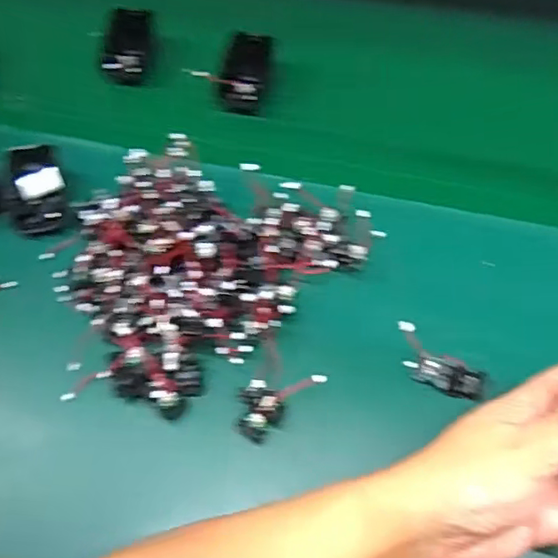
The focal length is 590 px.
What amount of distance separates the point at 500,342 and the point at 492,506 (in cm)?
18.9

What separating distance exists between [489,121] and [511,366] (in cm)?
25.3

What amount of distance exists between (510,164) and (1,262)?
460 mm

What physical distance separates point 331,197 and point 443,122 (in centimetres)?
17.8

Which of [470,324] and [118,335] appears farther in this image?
[470,324]

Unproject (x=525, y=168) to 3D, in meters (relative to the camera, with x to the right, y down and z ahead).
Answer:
(0.227, -0.102, 0.544)

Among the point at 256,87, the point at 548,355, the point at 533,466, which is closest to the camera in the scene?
the point at 533,466

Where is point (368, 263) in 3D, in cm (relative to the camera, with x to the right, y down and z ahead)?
(6.9, -1.2, 45.7)

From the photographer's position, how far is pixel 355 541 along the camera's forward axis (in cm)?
29.5

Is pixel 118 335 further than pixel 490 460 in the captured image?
Yes

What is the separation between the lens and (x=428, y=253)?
46.0cm

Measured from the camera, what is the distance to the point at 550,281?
0.447 meters

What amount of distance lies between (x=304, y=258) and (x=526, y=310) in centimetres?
17.6

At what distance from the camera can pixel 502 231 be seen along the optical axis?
0.454m

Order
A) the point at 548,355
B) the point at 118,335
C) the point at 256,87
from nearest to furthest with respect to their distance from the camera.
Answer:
1. the point at 118,335
2. the point at 548,355
3. the point at 256,87

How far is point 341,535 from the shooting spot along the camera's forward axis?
298mm

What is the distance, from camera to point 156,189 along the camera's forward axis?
439mm

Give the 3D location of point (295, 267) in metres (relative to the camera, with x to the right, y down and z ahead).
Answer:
(0.012, -0.008, 0.431)

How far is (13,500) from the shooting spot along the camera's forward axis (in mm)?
504

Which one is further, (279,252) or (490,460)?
(279,252)

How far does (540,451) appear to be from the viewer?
291 mm

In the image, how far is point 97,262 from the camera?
0.426m

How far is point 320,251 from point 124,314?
0.148m
